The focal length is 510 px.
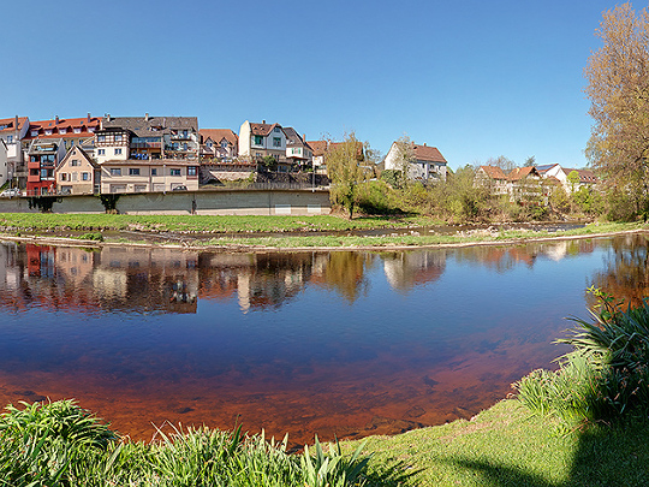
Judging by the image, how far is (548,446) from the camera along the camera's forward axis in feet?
17.8

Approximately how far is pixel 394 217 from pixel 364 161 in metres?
11.3

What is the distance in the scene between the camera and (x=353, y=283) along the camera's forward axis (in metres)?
20.0

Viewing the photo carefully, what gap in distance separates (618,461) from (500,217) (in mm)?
57705

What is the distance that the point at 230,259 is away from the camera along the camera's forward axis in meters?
27.1

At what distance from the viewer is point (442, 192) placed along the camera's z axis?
58.7 metres

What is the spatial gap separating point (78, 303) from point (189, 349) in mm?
5962

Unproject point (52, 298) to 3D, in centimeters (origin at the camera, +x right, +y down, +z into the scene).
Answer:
(-856, 175, 1496)

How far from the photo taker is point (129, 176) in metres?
59.6

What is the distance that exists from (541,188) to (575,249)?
3883cm

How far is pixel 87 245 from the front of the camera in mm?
32655

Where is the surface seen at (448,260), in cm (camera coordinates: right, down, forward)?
(618, 86, 2791)

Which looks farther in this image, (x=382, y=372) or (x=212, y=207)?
(x=212, y=207)

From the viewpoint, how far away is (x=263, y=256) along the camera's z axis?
28.6m

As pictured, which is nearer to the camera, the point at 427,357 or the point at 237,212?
the point at 427,357

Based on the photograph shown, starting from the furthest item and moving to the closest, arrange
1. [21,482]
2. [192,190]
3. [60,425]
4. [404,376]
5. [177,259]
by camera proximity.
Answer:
[192,190] → [177,259] → [404,376] → [60,425] → [21,482]

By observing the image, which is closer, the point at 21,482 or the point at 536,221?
the point at 21,482

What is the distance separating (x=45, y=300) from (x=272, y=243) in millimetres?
19707

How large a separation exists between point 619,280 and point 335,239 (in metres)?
18.1

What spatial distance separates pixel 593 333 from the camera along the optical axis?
756 cm

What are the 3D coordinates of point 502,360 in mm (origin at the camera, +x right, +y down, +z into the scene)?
(3414, 2294, 10891)

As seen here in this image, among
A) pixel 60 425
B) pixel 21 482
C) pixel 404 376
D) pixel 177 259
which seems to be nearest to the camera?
pixel 21 482

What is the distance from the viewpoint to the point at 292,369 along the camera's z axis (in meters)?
9.63
